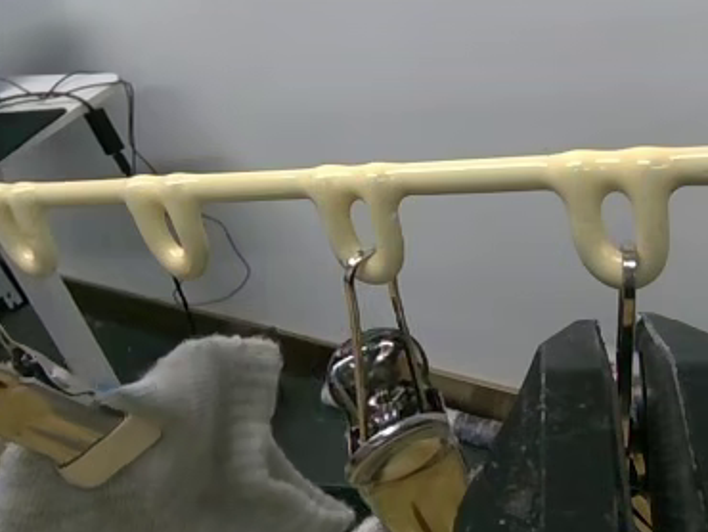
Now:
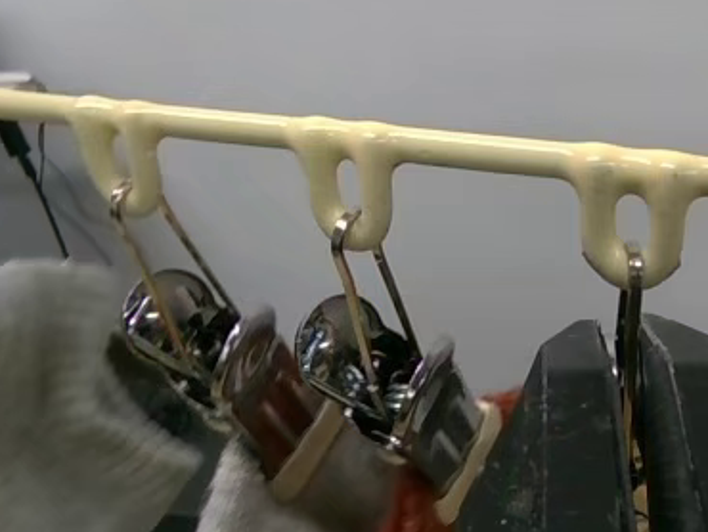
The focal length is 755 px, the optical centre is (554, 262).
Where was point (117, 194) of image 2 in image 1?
moved
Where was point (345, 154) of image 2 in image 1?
moved
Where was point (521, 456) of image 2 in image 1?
on the gripper
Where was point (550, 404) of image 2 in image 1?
on the gripper
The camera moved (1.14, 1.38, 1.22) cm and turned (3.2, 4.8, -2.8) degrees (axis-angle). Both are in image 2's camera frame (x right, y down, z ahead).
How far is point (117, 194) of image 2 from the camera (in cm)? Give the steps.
Match in image 1: it moved, so can't triangulate
Depth ≈ 12.9 cm
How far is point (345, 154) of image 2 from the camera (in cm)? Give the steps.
Match in image 1: it moved, so can't triangulate
Depth ≈ 11.0 cm
